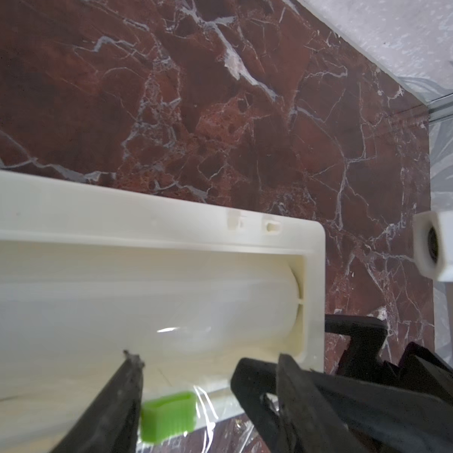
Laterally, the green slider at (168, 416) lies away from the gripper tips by 0.6 inches to the left.
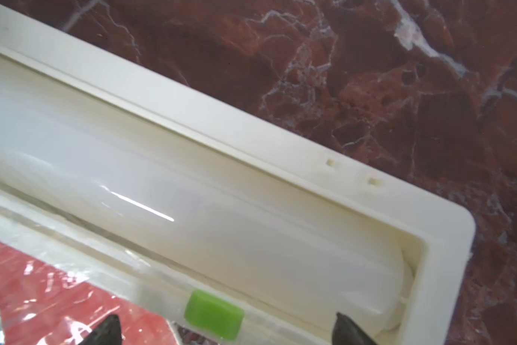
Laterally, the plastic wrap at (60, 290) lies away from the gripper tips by 4.3 inches to the left.
